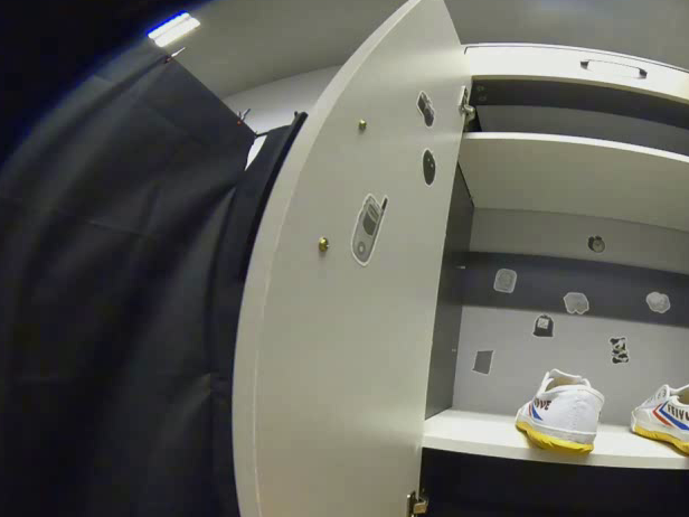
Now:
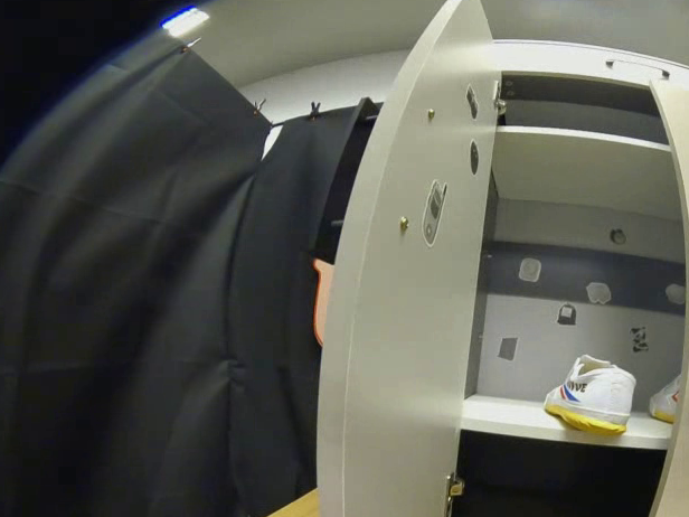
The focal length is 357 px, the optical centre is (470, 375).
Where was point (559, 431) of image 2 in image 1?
[524, 449]
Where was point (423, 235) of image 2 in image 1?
[352, 254]
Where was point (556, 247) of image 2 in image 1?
[532, 257]
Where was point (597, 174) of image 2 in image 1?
[572, 179]
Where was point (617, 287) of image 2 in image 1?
[596, 296]
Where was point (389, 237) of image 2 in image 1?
[303, 260]
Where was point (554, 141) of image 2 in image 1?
[524, 147]
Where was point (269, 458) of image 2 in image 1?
hidden
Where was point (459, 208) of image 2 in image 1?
[409, 222]
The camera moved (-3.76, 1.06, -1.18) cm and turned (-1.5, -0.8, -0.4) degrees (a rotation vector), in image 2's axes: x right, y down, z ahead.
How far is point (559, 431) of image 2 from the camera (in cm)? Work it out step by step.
Match in image 1: (524, 449)
Lens distortion: too large to triangulate
Depth by eye ≈ 38.6 cm
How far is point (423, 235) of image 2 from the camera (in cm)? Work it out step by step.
Match in image 1: (352, 254)
Lens distortion: too large to triangulate
Depth by eye ≈ 20.7 cm
